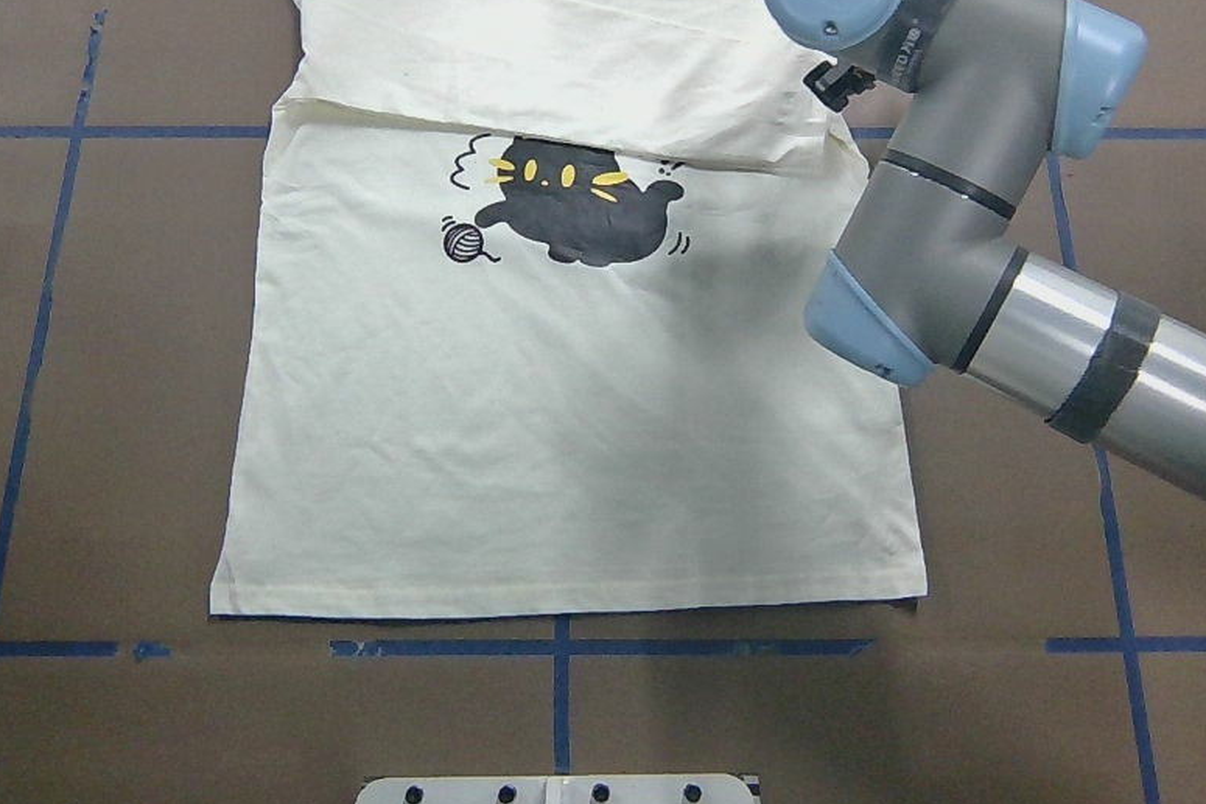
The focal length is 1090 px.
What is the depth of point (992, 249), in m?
0.560
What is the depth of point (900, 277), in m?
0.561
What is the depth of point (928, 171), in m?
0.558
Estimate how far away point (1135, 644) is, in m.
0.762
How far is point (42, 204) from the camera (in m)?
0.866
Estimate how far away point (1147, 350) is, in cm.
52.7
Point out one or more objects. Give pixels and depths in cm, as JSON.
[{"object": "white pillar with base", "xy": [557, 798], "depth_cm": 69.9}]
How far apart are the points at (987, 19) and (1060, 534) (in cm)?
42.2
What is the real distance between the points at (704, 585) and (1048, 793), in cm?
26.3
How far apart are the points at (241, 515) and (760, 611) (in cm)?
37.6
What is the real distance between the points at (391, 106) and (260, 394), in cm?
25.4
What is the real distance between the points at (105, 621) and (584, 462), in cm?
35.3
